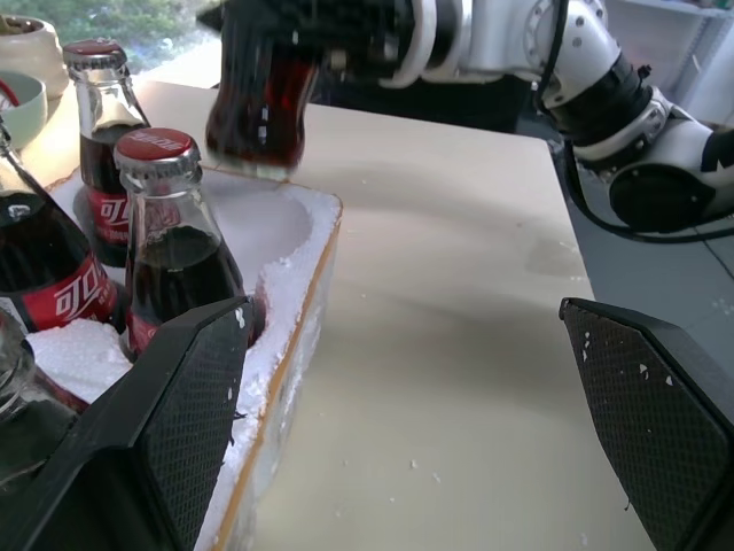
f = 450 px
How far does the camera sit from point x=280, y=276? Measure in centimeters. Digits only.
23
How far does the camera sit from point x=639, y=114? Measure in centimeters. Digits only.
32
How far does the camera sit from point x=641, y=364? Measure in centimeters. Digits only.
7
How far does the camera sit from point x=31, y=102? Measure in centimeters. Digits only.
46
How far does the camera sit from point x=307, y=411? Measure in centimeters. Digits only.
28
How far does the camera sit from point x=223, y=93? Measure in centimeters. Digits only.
25
